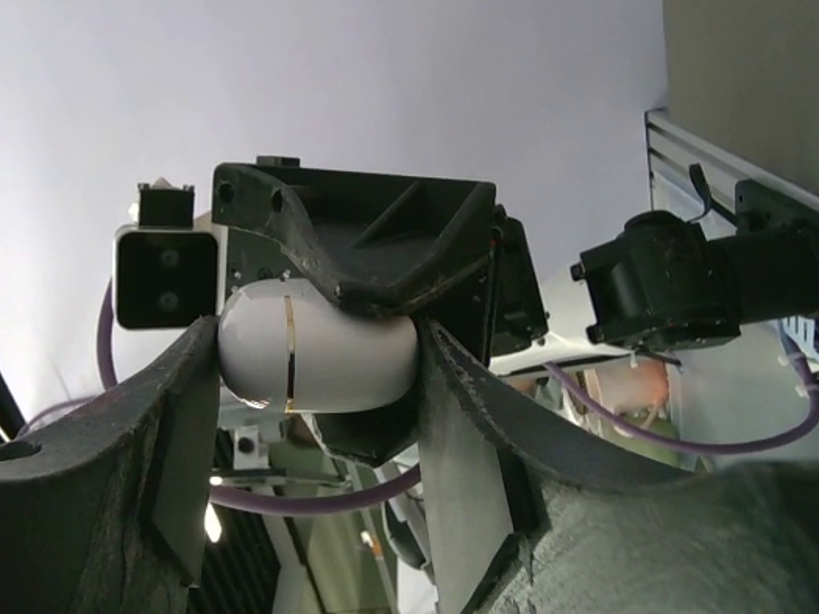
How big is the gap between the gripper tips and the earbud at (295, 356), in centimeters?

Roughly 2.7 centimeters.

